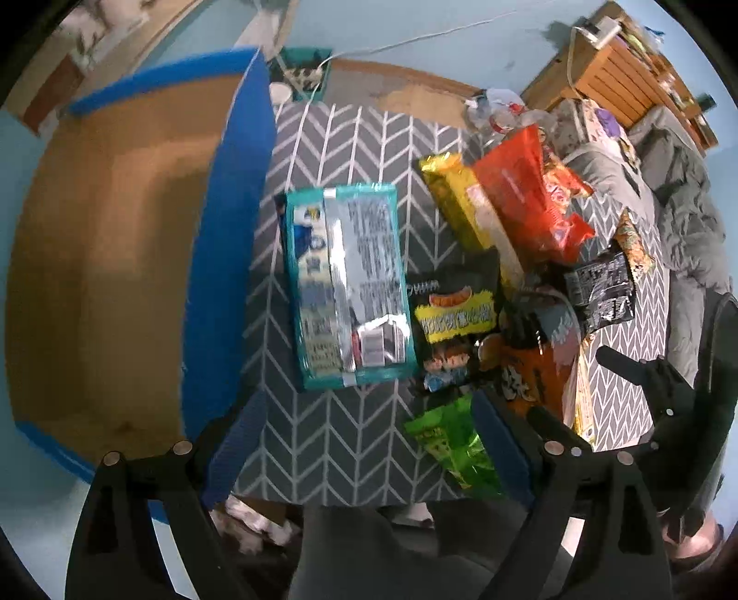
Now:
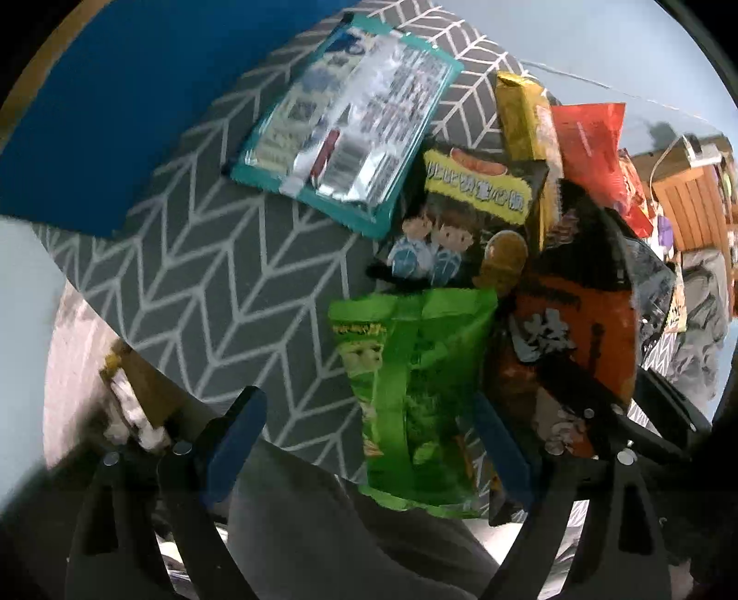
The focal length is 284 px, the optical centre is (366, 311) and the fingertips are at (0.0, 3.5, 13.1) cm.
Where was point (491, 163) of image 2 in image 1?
[459, 292]
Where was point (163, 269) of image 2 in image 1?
[294, 457]
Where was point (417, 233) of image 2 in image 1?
[435, 369]
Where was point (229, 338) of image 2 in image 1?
[357, 469]
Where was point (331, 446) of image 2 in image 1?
[441, 486]
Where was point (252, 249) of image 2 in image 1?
[343, 420]
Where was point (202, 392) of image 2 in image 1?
[356, 502]
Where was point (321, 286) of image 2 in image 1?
[394, 417]
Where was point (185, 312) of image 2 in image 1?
[324, 470]
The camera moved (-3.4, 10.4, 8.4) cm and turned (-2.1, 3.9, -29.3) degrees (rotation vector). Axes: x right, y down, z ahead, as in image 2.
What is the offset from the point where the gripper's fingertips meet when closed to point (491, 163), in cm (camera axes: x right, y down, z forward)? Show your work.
Same point in image 1: (459, 292)
Lens distortion: too large to triangulate
Estimated depth ≈ 14.4 cm
Right of the camera ≈ 7.6 cm
Down from the camera ≈ -9.0 cm
Offset = (right, down, depth) − fingertips = (7.6, -9.0, 14.4) − (0.0, 3.5, 13.1) = (7.6, -12.5, 1.3) cm
Between the fingers? no
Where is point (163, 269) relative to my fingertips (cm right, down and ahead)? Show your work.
Same point in image 1: (294, 457)
Lens distortion: too large to triangulate
Estimated depth ≈ 11.4 cm
Right of the camera ≈ -10.2 cm
Down from the camera ≈ -2.1 cm
Offset = (right, down, depth) − fingertips = (-10.2, -2.1, 11.4) − (0.0, 3.5, 13.1) = (-10.2, -5.6, -1.7) cm
Between the fingers? no
